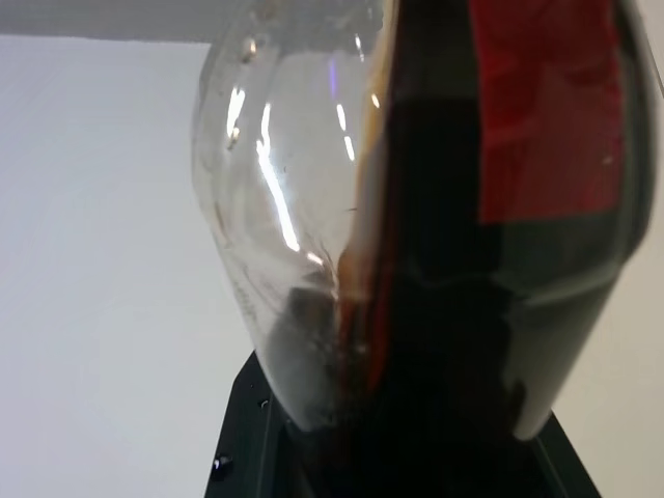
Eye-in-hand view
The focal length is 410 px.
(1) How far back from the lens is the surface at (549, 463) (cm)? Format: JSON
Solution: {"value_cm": 7}
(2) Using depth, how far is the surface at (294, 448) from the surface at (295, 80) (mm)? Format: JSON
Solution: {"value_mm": 213}
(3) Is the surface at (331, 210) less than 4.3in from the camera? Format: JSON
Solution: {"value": false}
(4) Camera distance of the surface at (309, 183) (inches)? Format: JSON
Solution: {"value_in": 9}
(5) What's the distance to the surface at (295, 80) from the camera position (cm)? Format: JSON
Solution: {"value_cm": 23}
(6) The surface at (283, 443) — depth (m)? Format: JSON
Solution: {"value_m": 0.06}
